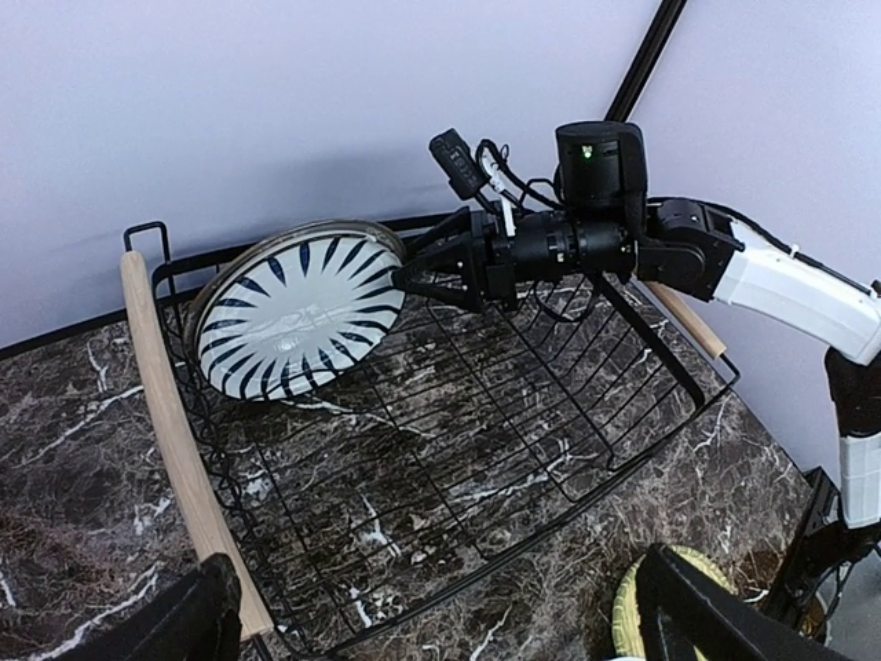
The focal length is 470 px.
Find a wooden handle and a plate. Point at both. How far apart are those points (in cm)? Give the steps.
Wooden handle: pixel (203, 517), depth ≈ 18.4 cm
Plate: pixel (307, 302), depth ≈ 39.4 cm
Offset across the image ≈ 10.8 cm
Depth offset = 39.4 - 18.4 = 21.0 cm
Distance = √(offset across the image² + depth offset²) = √(10.8² + 21.0²) = 23.6 cm
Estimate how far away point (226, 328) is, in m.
0.36
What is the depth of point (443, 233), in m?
0.41
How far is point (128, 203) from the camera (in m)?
0.40
